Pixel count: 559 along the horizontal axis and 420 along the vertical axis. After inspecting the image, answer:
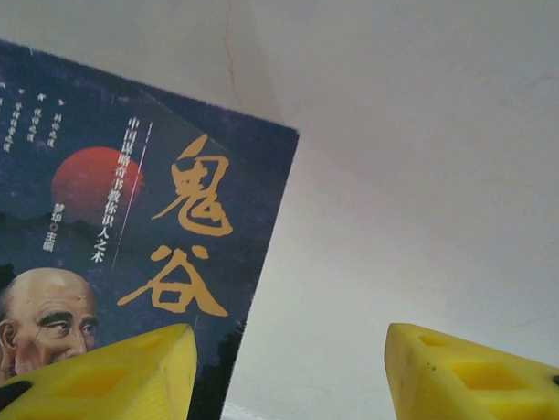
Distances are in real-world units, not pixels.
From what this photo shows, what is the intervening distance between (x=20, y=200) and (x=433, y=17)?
24.0cm

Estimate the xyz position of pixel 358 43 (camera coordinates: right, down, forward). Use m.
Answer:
(0.045, -0.095, 0.202)

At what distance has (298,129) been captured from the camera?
7.72 inches

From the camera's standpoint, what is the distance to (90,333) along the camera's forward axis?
0.536ft

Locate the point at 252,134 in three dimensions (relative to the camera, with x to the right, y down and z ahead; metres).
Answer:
(-0.013, -0.036, 0.170)

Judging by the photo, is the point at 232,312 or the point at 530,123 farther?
the point at 530,123

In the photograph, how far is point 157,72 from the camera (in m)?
0.182

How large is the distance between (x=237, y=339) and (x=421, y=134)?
0.505 feet

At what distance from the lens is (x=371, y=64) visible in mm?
204

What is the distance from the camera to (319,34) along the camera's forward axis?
0.198m

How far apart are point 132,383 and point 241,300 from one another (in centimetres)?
11.0

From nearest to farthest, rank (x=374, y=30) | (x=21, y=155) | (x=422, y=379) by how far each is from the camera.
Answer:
(x=422, y=379) → (x=21, y=155) → (x=374, y=30)

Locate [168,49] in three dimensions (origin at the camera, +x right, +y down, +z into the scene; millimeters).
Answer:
(-57, -82, 183)

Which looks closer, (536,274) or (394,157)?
(394,157)

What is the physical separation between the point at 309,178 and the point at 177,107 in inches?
3.04

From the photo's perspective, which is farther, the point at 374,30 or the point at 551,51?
the point at 551,51

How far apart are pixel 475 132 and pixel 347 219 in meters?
0.099

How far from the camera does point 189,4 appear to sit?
0.185 metres

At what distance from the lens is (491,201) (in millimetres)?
220

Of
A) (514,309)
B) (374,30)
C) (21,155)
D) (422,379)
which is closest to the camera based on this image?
(422,379)

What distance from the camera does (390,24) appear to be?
20.6 cm

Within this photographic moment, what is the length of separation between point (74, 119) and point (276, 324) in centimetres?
14.1

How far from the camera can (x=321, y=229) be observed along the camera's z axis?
0.654 feet
